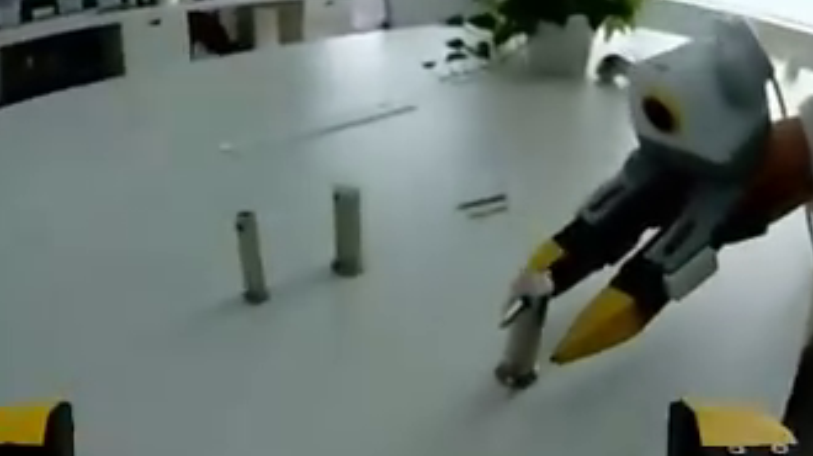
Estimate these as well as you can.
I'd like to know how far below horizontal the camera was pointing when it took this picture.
29 deg
